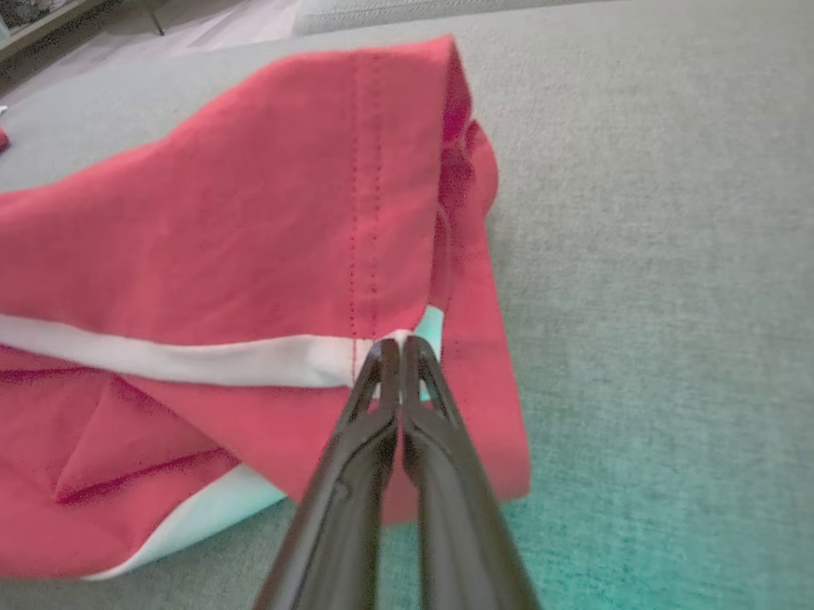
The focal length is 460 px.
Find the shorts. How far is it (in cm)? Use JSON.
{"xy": [215, 210], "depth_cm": 12.3}
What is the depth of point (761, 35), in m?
0.223
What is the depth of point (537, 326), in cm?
14.2
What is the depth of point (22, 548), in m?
0.120
